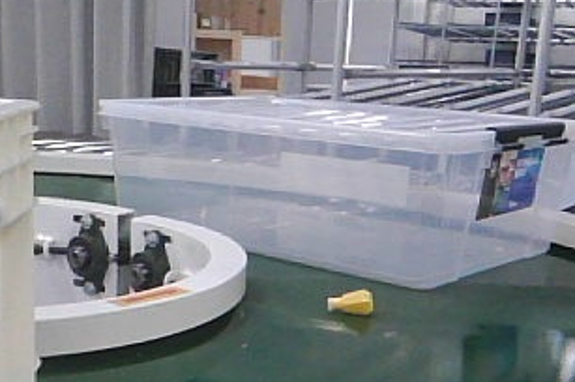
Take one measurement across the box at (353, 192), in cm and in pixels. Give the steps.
Physical size ~ 60.5 cm
Endpoints: (117, 173), (535, 207)
Apparent size = sqrt((535 - 117)**2 + (207 - 173)**2) = 419 px
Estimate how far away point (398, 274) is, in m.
1.079
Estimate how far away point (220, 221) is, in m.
1.291
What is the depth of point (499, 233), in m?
1.144
